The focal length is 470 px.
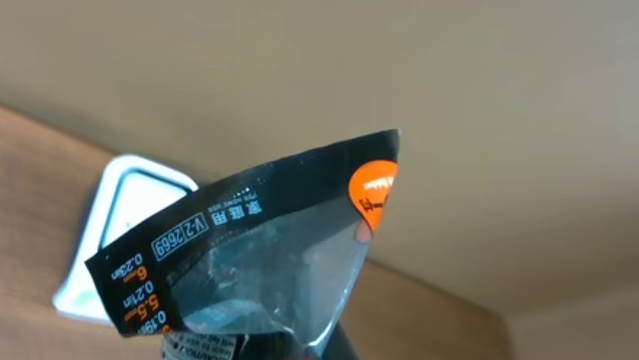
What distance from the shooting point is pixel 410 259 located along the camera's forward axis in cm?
71.8

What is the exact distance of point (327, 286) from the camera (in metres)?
0.092

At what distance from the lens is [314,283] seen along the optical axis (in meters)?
0.092

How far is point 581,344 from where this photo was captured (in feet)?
2.695

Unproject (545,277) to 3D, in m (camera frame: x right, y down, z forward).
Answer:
(0.363, 0.158, 0.770)

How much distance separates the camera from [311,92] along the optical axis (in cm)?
44.0

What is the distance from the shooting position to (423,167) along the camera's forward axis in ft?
1.760

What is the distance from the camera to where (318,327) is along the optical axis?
0.290 ft

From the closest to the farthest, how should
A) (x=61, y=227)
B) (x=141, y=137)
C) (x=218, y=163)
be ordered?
(x=61, y=227) → (x=141, y=137) → (x=218, y=163)

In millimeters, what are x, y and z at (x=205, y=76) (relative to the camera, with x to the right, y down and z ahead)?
(-103, -94, 422)

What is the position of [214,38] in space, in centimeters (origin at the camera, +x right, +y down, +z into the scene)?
(-8.8, -11.8, 38.8)

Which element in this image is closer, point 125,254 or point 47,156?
point 125,254

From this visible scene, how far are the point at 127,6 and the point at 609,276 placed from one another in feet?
2.597

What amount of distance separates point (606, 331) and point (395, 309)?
0.388 m

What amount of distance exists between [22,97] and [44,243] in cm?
14.4

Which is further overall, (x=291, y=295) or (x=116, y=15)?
(x=116, y=15)

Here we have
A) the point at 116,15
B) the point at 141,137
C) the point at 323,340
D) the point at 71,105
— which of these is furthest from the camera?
the point at 141,137

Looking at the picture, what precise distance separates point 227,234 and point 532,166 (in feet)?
1.664

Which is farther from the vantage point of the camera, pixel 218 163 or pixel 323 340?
pixel 218 163

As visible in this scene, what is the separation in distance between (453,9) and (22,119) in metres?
0.398

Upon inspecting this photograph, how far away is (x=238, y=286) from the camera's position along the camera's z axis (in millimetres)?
94

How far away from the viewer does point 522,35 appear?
39.2cm

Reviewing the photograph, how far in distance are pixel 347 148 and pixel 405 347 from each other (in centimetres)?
63.3
